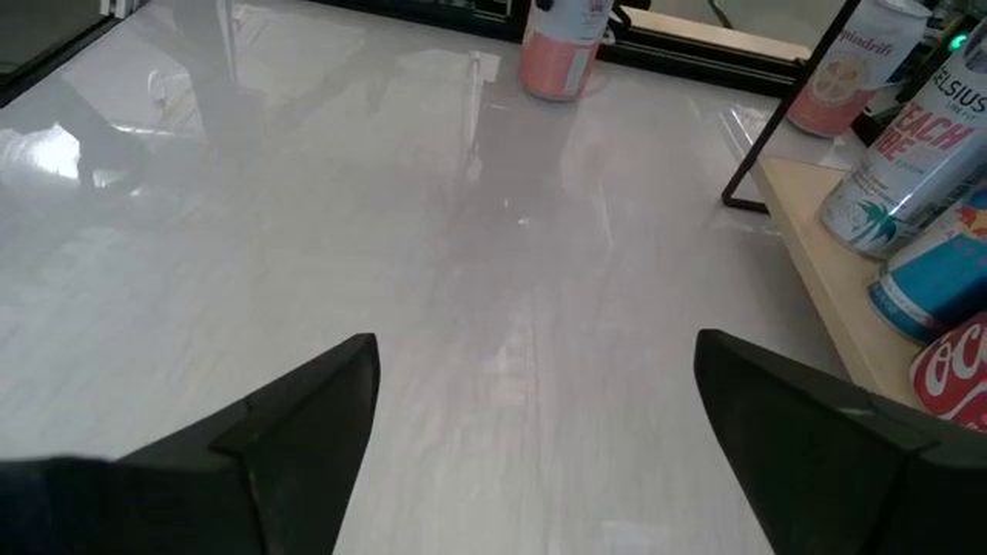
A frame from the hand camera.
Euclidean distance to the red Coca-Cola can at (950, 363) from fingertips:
223 millimeters.
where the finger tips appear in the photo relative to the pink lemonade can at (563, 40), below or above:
Below.
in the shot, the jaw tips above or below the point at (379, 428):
Above.
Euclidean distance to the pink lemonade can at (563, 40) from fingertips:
379 millimeters.
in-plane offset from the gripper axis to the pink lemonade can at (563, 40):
49 millimeters right, 95 millimeters up.
